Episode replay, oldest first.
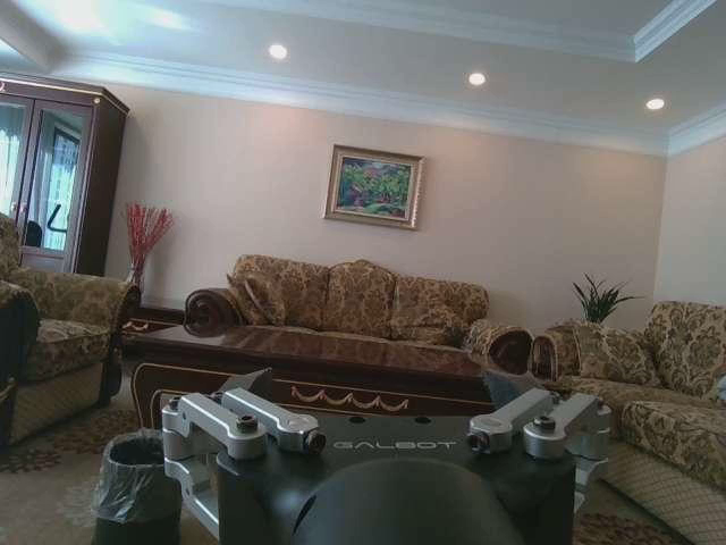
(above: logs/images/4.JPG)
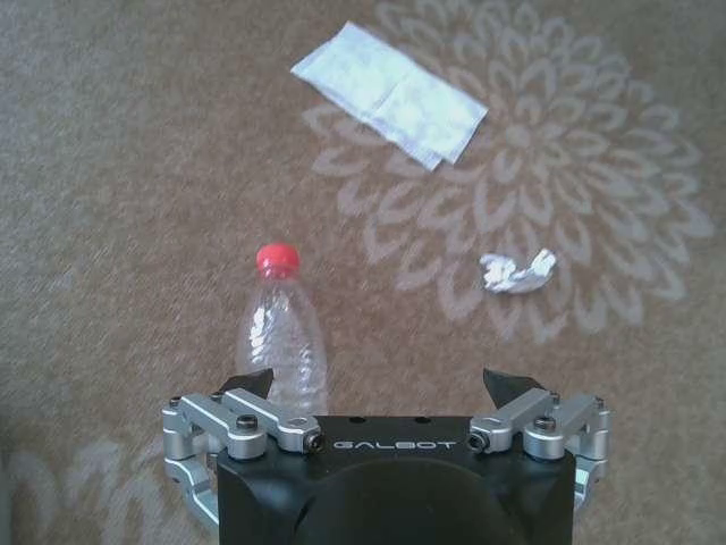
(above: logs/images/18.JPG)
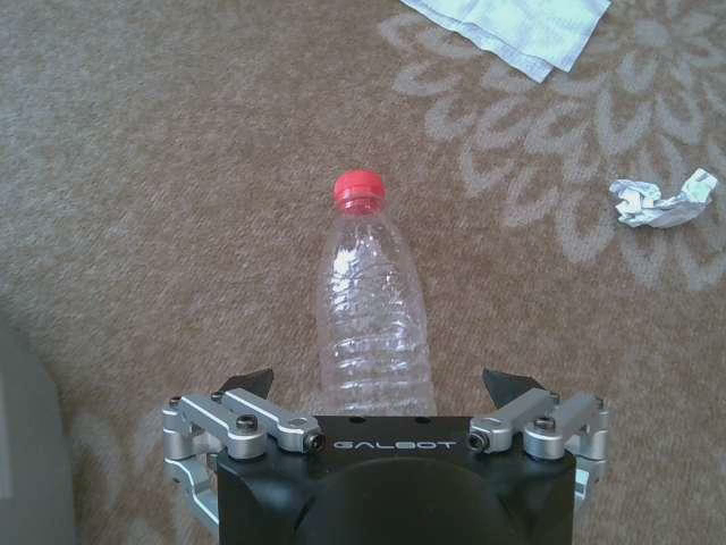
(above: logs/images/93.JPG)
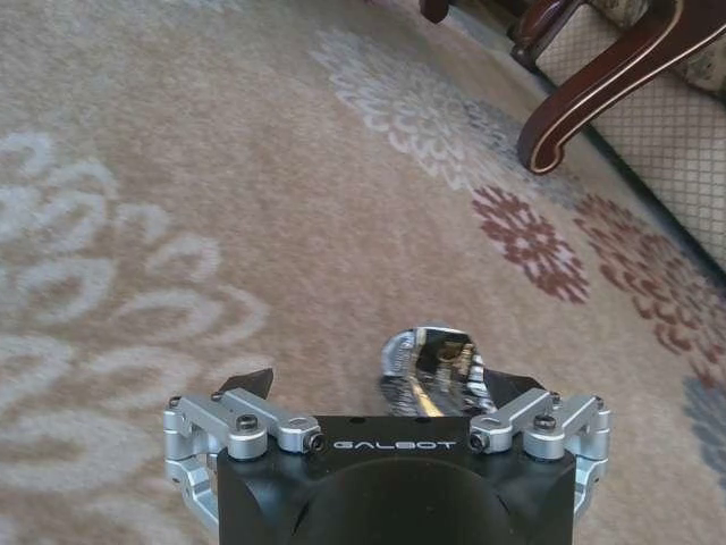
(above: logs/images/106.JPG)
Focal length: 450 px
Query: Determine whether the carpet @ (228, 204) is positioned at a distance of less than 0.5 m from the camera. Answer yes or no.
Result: yes
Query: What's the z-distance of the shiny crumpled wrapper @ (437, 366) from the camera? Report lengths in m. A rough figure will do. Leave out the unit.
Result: 0.3
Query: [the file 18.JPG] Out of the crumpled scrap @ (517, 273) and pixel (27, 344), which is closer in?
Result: pixel (27, 344)
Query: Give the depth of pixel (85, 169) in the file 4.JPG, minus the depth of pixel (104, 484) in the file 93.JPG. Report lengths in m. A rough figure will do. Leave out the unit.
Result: 3.1
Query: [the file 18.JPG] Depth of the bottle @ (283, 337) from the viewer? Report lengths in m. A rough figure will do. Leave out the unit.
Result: 0.3
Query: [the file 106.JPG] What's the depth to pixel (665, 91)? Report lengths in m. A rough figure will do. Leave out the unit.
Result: 1.1
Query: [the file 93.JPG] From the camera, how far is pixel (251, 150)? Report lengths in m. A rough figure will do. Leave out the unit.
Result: 0.3
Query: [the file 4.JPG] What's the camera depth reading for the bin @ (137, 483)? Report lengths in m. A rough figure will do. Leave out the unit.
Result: 1.1
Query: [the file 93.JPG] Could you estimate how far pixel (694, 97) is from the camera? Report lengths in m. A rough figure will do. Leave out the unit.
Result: 0.4
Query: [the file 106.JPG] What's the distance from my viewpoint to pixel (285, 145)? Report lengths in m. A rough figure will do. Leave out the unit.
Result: 0.4
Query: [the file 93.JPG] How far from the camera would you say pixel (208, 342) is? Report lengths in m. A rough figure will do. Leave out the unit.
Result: 0.3
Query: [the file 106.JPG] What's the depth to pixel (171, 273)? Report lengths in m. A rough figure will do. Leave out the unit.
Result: 0.3
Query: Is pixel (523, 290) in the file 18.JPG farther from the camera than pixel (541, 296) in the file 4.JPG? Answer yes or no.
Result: no
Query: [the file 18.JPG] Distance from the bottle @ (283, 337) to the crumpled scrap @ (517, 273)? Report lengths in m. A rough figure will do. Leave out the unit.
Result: 0.2
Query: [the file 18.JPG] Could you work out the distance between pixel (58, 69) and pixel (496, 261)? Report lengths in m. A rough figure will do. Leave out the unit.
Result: 0.5
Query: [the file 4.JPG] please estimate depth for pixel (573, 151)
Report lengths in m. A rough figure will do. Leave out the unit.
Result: 3.9
